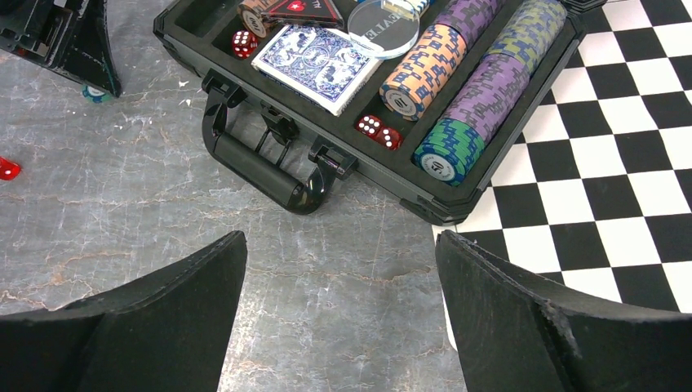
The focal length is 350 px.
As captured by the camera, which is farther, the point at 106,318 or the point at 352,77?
the point at 352,77

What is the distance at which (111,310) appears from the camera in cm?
6.7

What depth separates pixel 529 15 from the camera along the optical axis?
0.891 ft

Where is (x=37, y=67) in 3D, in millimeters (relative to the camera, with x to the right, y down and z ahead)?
(-344, -145, 392)

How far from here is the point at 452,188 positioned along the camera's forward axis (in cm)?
24.8

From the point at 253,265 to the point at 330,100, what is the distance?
0.148m

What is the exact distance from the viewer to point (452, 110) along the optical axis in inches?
10.01

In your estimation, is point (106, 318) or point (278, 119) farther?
point (278, 119)

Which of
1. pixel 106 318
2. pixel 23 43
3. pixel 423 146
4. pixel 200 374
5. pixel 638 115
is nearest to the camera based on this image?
pixel 106 318

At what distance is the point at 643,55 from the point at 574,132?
11.1 centimetres

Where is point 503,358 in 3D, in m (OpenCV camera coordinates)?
(0.039, 0.040, 0.086)

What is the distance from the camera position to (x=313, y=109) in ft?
0.908

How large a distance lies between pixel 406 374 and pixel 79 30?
394 mm

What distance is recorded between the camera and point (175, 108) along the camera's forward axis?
14.02 inches

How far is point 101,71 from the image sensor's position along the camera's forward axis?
338 mm

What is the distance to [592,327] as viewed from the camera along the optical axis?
0.182 feet

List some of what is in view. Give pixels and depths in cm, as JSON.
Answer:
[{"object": "case handle", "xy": [269, 167], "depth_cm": 29.7}]

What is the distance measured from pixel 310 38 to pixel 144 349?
0.275 m
